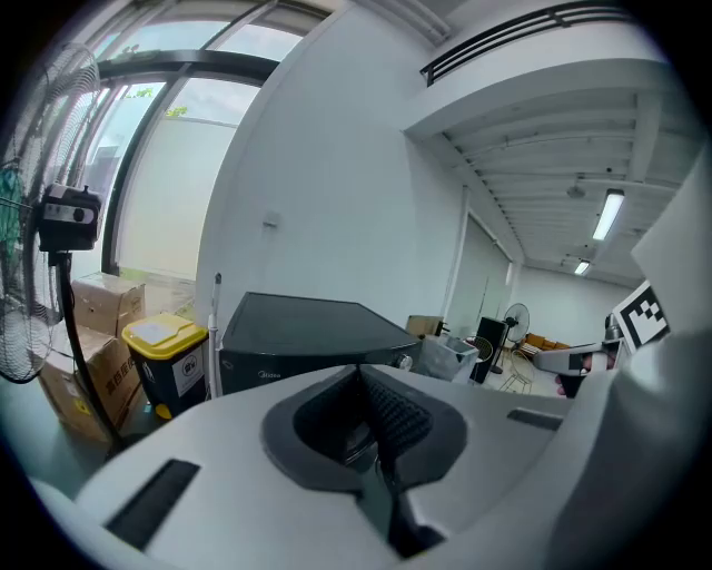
Input: Roughly how far is pixel (350,303) from the point at (299,328) in the actual scene?
Output: approx. 50 cm
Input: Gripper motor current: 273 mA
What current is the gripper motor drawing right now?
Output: 273 mA
Input: Compute the norm of the vector from pixel (365,135) to pixel (299,266).
Output: approx. 110 cm
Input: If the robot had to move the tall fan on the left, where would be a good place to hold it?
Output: By its upright pole, not the cage.
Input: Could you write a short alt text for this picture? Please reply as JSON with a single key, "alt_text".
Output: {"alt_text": "Fisheye view over a gripper in a bright white room with a dark appliance, a standing fan, cardboard boxes and large windows."}
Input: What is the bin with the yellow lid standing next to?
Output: The bin with the yellow lid is next to the cardboard boxes.
Input: How much deeper does pixel (458,156) sit in the image than pixel (283,315)?
Output: approx. 92 cm
